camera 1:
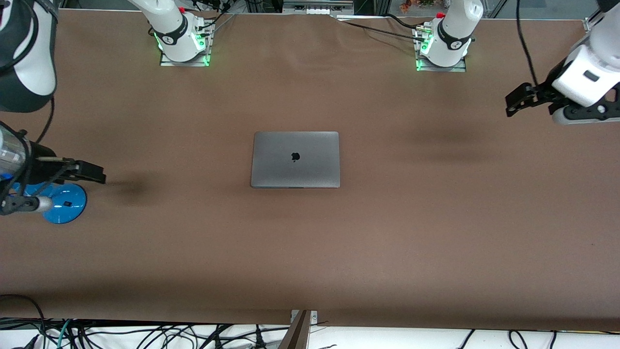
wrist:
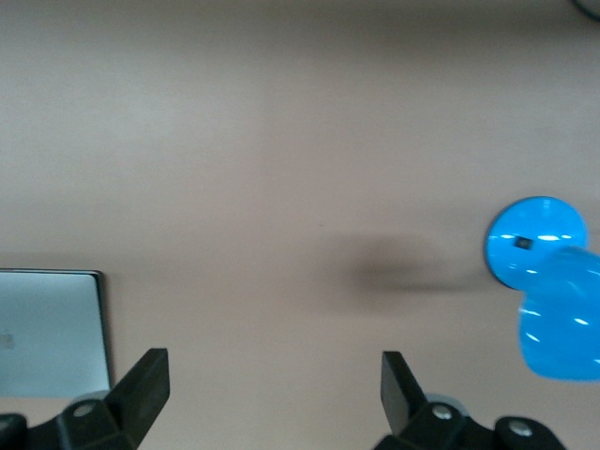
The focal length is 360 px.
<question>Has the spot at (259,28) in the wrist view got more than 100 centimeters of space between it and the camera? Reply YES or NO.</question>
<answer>NO.</answer>
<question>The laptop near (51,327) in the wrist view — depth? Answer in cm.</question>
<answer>Roughly 55.0 centimeters.</answer>
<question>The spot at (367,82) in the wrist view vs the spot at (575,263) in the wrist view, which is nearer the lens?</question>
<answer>The spot at (575,263) in the wrist view.</answer>
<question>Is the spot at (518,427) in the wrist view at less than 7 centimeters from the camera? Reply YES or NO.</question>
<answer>NO.</answer>
